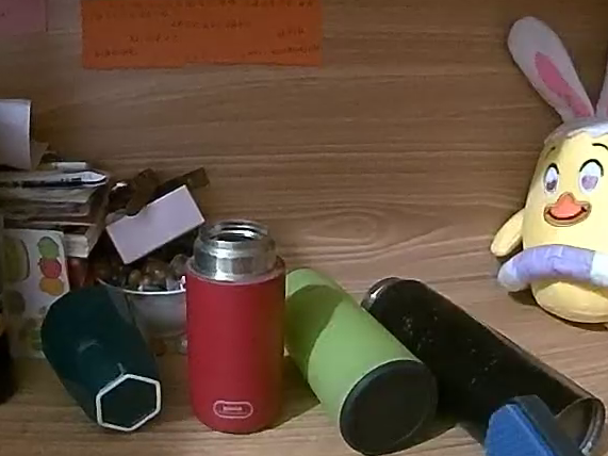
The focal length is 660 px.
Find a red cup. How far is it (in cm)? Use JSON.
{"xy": [235, 339], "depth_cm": 38.1}
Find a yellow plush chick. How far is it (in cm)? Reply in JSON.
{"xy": [601, 222], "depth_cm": 46.1}
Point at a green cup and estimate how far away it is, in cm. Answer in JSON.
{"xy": [356, 365], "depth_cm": 36.9}
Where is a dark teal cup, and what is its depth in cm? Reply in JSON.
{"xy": [102, 355], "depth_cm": 39.8}
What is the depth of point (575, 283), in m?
0.470
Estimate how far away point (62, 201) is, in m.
0.460
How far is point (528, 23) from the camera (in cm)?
53.2
